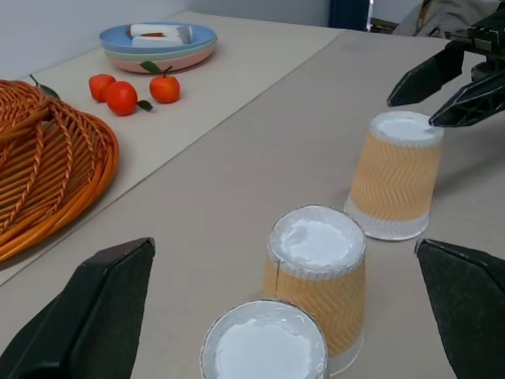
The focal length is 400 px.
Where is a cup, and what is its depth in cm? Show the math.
Position in the image: (393, 187)
Opposite edges: (382, 239), (405, 111)
Size in pixels = √((405 − 382)² + (239 − 111)²) = 130 px
Actual size ≈ 9.9 cm
Distance from the camera = focal length × actual size / size in pixels = 400 × 9.9 / 130 = 30.5 cm
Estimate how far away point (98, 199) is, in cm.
37.6
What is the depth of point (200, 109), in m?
0.51
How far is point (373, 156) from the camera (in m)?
0.29
